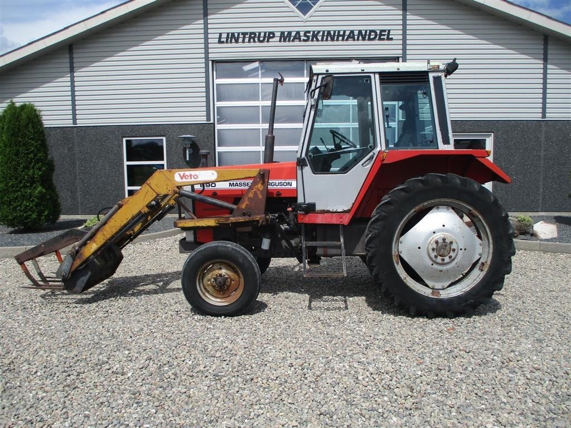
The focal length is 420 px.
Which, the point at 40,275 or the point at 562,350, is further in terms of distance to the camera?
the point at 40,275

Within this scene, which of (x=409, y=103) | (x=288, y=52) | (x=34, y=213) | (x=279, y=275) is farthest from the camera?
(x=288, y=52)

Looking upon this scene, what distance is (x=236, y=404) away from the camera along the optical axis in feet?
8.32

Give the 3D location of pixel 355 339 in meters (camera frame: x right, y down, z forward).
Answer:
(0.58, 1.03, 3.42)

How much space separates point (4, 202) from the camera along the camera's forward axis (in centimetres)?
891

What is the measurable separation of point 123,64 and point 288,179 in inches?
338

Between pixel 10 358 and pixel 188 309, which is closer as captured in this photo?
pixel 10 358

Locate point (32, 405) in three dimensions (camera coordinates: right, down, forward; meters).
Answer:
(-1.57, 1.18, 2.57)

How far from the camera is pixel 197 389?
2.70 meters

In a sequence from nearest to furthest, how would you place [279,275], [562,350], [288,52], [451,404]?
1. [451,404]
2. [562,350]
3. [279,275]
4. [288,52]

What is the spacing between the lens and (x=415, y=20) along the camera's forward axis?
10.6m

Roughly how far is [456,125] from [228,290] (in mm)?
8913

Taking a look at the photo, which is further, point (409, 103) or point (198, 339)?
point (409, 103)

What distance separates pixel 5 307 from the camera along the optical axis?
4457 mm

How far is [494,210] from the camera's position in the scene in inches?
150

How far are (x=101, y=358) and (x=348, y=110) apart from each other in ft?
10.3

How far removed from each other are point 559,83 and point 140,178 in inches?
439

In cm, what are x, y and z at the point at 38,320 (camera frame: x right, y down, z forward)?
(-241, 104, 406)

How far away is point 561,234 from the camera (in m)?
7.85

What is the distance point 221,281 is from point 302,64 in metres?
8.20

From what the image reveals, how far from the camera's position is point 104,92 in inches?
433

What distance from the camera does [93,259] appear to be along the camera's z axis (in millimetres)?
4395

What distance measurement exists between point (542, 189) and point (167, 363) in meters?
10.8
